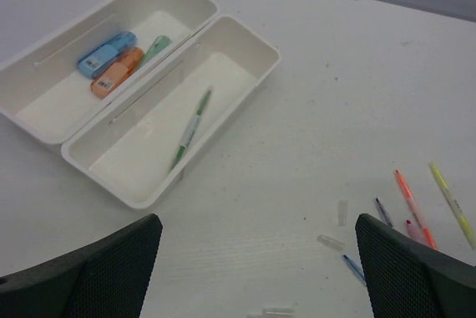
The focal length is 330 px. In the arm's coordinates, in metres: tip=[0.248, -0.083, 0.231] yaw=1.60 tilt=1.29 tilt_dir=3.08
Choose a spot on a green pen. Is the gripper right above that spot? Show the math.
Green pen: pixel (190, 131)
Going straight down, the gripper lands at: (197, 292)
Offset right in the picture ≈ -0.028 m
Offset up in the picture ≈ 0.186 m
Picture right, in the arm's axes = (cos(yaw), sin(yaw)) = (cos(1.60), sin(1.60)) = (-0.029, 1.000)
Picture up, in the arm's axes = (-sin(yaw), cos(yaw)) = (-1.000, -0.029)
Move = offset right × picture right + offset up × picture up = -0.028 × (-0.029, 1.000) + 0.186 × (-1.000, -0.029) = (-0.185, -0.033) m
Goal = tip + move = (0.248, -0.083) + (-0.185, -0.033) = (0.063, -0.116) m
Distance to move = √((-0.185)² + (-0.033)²) = 0.188 m
Lined up (within 0.02 m)? 0.188 ≥ 0.02, so no
